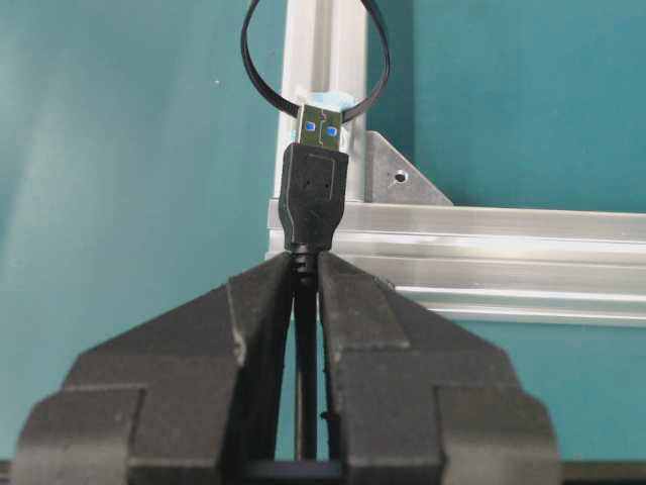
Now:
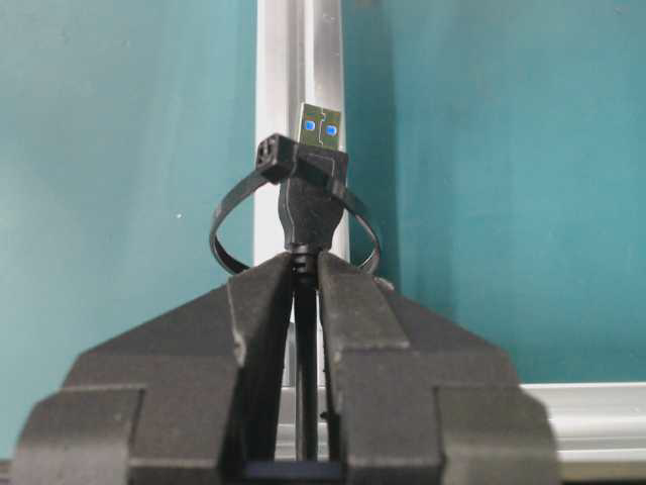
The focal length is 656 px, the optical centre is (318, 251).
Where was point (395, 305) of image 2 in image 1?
on the gripper
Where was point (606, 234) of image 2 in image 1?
[607, 111]
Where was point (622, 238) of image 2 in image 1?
[622, 115]
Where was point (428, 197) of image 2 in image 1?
[443, 74]
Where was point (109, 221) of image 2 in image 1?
[156, 83]
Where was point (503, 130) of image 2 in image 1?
[516, 21]
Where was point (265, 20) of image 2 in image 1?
out of view
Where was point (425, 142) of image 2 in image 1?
[443, 29]
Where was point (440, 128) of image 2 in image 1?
[457, 17]
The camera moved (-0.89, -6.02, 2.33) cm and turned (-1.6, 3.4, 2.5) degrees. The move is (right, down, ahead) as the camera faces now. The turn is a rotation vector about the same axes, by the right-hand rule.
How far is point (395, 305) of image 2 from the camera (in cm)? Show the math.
In image 1: it moves with the camera, so can't triangulate
Depth by eye: about 10.5 cm
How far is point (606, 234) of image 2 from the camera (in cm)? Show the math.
In image 1: (607, 111)
Lens distortion: small
Corrected for the turn = (607, 111) rotated by (1.6, -3.4, -2.5) degrees = (557, 84)
Shift in y = 84 - 234 = -150 px
Pixels from centre = 84 - 251 = -167 px
Depth = (focal length * move down - pixels from centre * move ahead) / shift = (656 * (-6.02) - (-167) * 2.33) / (-150) = (-3949.12 - (-389.11)) / (-150) = -3560.01 / (-150) = 23.7 cm
